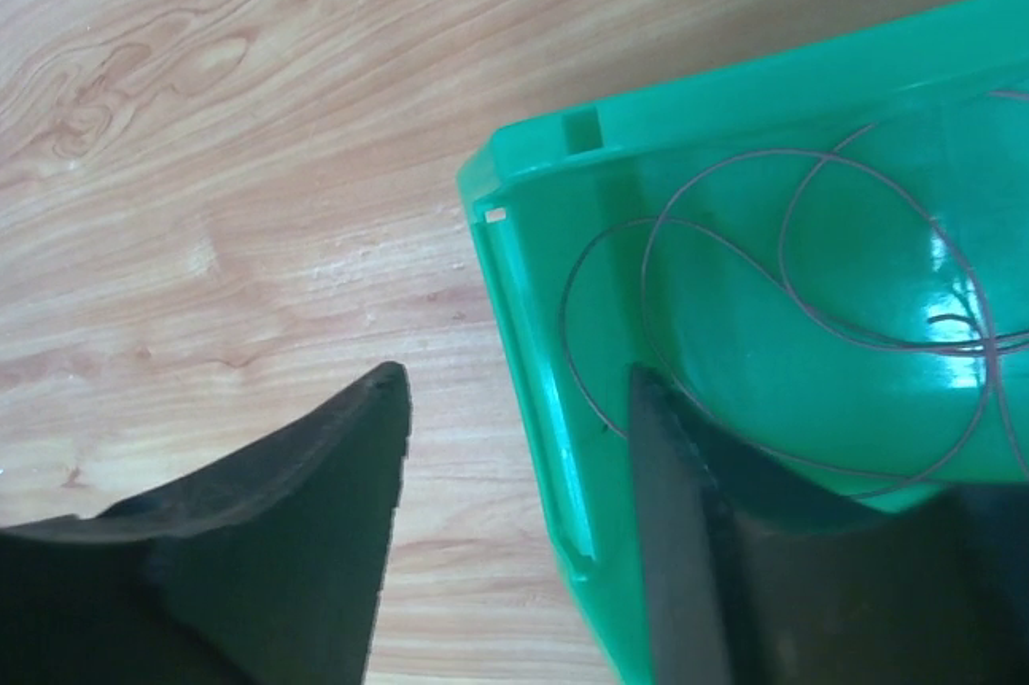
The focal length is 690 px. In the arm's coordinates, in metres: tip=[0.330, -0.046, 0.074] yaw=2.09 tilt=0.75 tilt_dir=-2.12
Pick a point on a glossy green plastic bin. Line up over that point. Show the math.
Glossy green plastic bin: at (538, 240)
Going straight down, the gripper lands at: (551, 353)
Offset right in the picture ≈ -0.005 m
Offset up in the picture ≈ 0.027 m
Picture right, in the arm's axes = (cos(yaw), sin(yaw)) = (cos(2.09), sin(2.09)) = (-0.496, 0.868)
Picture up, in the arm's axes = (-sin(yaw), cos(yaw)) = (-0.868, -0.496)
Move = offset right * picture right + offset up * picture up = -0.005 * (-0.496, 0.868) + 0.027 * (-0.868, -0.496) = (-0.021, -0.018) m
Goal = tip + move = (0.330, -0.046) + (-0.021, -0.018) = (0.309, -0.064) m
Distance to move = sqrt((-0.021)^2 + (-0.018)^2) = 0.028 m
Lined up already (within 0.02 m)? 0.028 >= 0.02, so no
